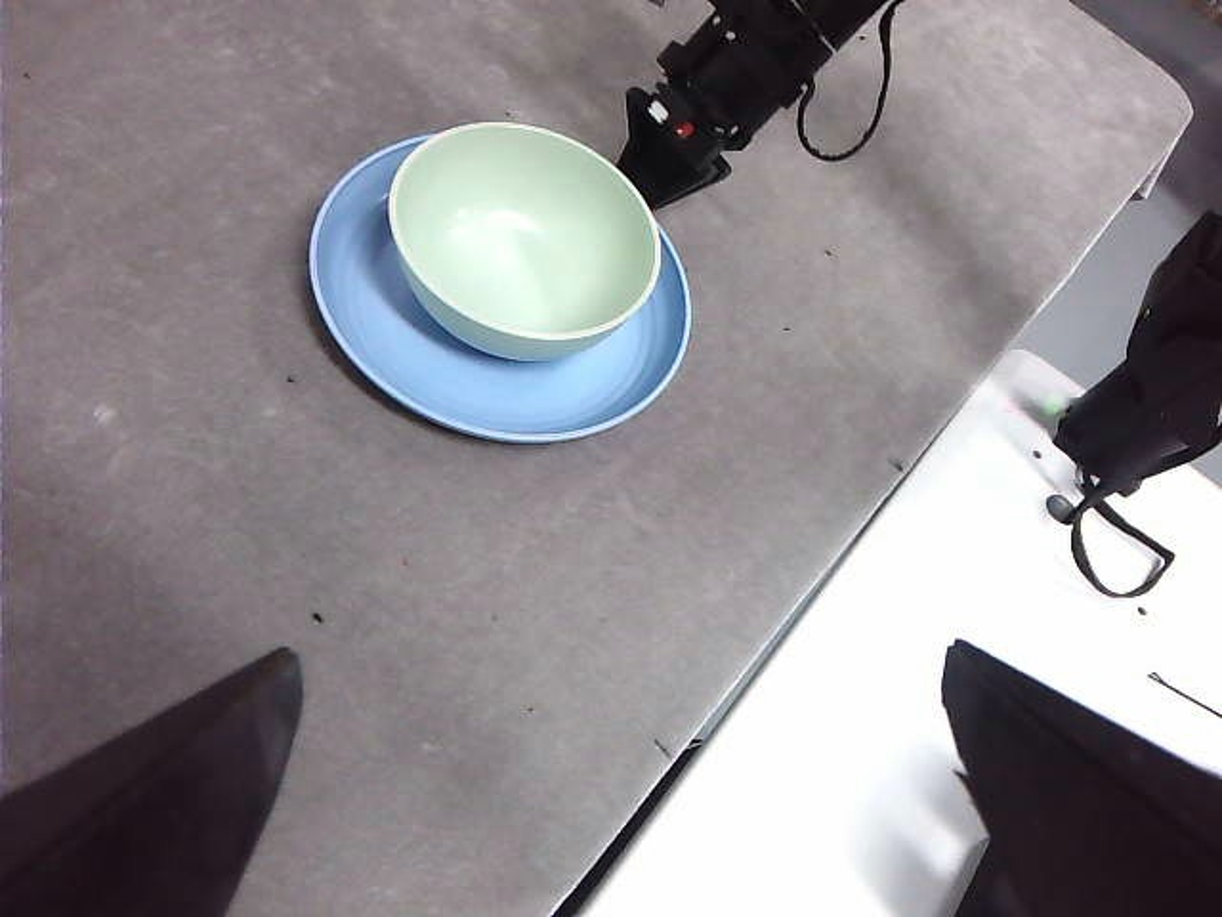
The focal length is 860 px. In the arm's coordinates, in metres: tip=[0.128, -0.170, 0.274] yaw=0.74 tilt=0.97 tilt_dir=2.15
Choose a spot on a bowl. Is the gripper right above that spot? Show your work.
Bowl: at (527, 247)
Where the gripper would land: (479, 911)
Error right in the picture: about -0.006 m (measured parallel to the ground, though from here the point appears right of the landing spot)
Error up in the picture: about 0.340 m
Picture right, in the arm's axes = (cos(yaw), sin(yaw)) = (cos(0.74), sin(0.74)) = (0.738, 0.674)
Picture up, in the arm's axes = (-sin(yaw), cos(yaw)) = (-0.674, 0.738)
Move = error right * picture right + error up * picture up = -0.006 * (0.738, 0.674) + 0.340 * (-0.674, 0.738) = (-0.234, 0.247) m
New position = tip + move = (0.128, -0.170) + (-0.234, 0.247) = (-0.106, 0.077) m
Distance to move = sqrt((-0.234)^2 + 0.247^2) = 0.340 m
Lined up (within 0.02 m)? 0.340 >= 0.02, so no
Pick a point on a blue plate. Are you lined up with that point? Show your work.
Blue plate: at (485, 396)
Where the gripper would land: (479, 911)
Error right in the picture: about -0.020 m
Error up in the picture: about 0.231 m
Picture right, in the arm's axes = (cos(yaw), sin(yaw)) = (cos(0.74), sin(0.74)) = (0.738, 0.674)
Picture up, in the arm's axes = (-sin(yaw), cos(yaw)) = (-0.674, 0.738)
Move = error right * picture right + error up * picture up = -0.020 * (0.738, 0.674) + 0.231 * (-0.674, 0.738) = (-0.170, 0.157) m
New position = tip + move = (0.128, -0.170) + (-0.170, 0.157) = (-0.042, -0.013) m
Distance to move = sqrt((-0.170)^2 + 0.157^2) = 0.231 m
Lined up (within 0.02 m)? 0.231 >= 0.02, so no
